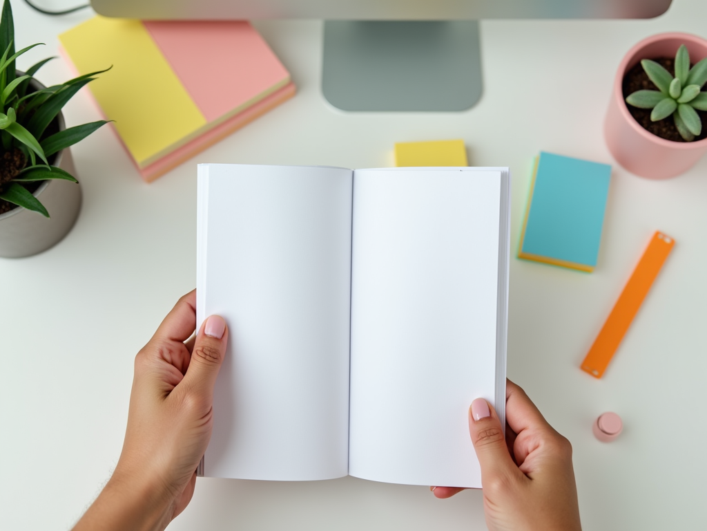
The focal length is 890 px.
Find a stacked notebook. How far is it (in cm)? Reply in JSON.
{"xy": [175, 82], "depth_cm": 69.3}
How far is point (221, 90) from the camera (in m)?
0.692
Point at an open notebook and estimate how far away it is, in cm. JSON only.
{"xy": [352, 317], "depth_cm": 59.1}
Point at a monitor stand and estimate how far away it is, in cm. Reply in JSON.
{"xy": [401, 66], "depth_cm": 72.1}
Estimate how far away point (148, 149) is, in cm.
67.6
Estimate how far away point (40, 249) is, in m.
0.675
